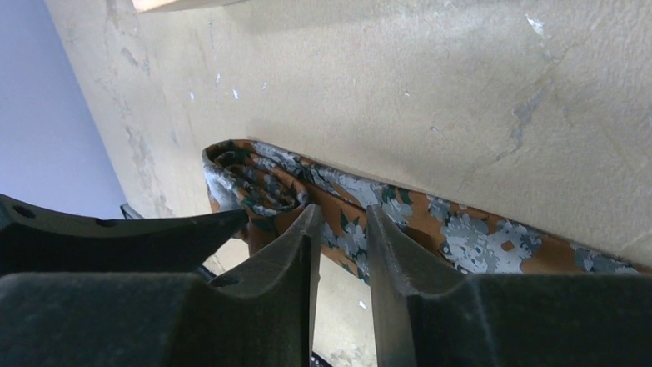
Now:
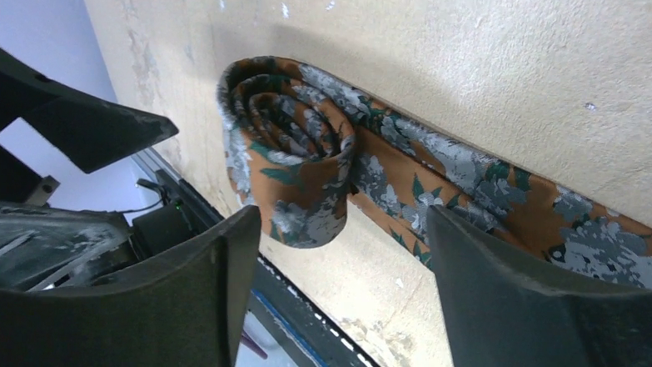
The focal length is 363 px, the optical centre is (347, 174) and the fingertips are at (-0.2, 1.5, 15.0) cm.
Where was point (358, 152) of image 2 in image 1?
[309, 201]
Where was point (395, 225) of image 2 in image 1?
[340, 257]
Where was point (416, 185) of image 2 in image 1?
[343, 218]
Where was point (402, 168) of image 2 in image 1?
[332, 207]
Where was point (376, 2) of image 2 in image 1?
[291, 78]
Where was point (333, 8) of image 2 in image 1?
[266, 87]
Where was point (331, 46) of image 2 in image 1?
[270, 116]
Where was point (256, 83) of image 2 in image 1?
[226, 158]
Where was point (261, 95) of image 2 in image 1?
[231, 166]
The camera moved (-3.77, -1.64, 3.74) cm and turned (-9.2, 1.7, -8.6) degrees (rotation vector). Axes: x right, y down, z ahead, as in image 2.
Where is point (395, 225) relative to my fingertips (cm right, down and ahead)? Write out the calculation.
Match in image 1: (340, 257)
Lens distortion: small
With the camera's turn undone = (340, 257) rotated by (9.2, -1.7, 8.6) degrees = (322, 195)
Disparity in x = 322 − 395 = -73 px
Pixels from centre = 322 − 347 = -25 px
Depth = (focal length × move right − pixels from centre × move ahead) ÷ disparity = (363 × (-3.77) − (-25) × 3.74) ÷ (-73) = (-1368.51 − (-93.5)) ÷ (-73) = -1275.01 ÷ (-73) = 17.5 cm
Right of the camera = (x − centre x) × depth ÷ focal length = (395 − 347) × 17.5 ÷ 363 = 2.3 cm
Down from the camera = (y − centre y) × depth ÷ focal length = (225 − 174) × 17.5 ÷ 363 = 2.5 cm
From the fingertips = (right, down, depth) − fingertips = (2.3, 2.5, 17.5) − (-0.2, 1.5, 15.0) = (2.5, 1.0, 2.5) cm
Is that point where the fingertips would close? no
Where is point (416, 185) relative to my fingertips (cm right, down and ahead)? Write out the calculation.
Match in image 1: (343, 218)
Lens distortion: small
With the camera's turn undone = (343, 218) rotated by (9.2, -1.7, 8.6) degrees = (330, 158)
Disparity in x = 330 − 416 = -86 px
Pixels from centre = 330 − 347 = -17 px
Depth = (focal length × move right − pixels from centre × move ahead) ÷ disparity = (363 × (-3.77) − (-17) × 3.74) ÷ (-86) = (-1368.51 − (-63.58)) ÷ (-86) = -1304.93 ÷ (-86) = 15.2 cm
Right of the camera = (x − centre x) × depth ÷ focal length = (416 − 347) × 15.2 ÷ 363 = 2.9 cm
Down from the camera = (y − centre y) × depth ÷ focal length = (185 − 174) × 15.2 ÷ 363 = 0.5 cm
From the fingertips = (right, down, depth) − fingertips = (2.9, 0.5, 15.2) − (-0.2, 1.5, 15.0) = (3.1, -1.0, 0.2) cm
Is that point where the fingertips would close? maybe
